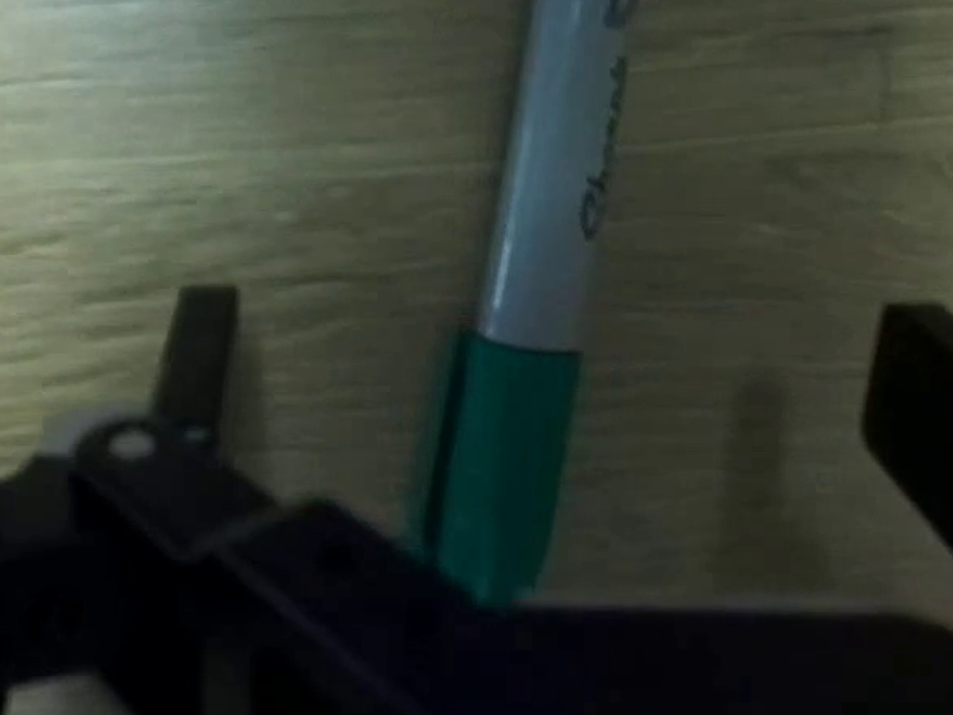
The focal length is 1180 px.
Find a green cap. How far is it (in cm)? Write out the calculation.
Position in the image: (518, 444)
Edges: (432, 456), (560, 481)
Size in pixels = sqrt((560 - 432)^2 + (481 - 456)^2) = 130 px
True size: about 2.0 cm
Distance = focal length * true size / size in pixels = 1180 * 2.0 / 130 = 18.2 cm
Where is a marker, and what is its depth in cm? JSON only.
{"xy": [584, 81], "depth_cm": 17.7}
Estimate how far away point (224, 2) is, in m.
0.189
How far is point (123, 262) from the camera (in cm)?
19.1
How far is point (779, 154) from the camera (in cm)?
19.8
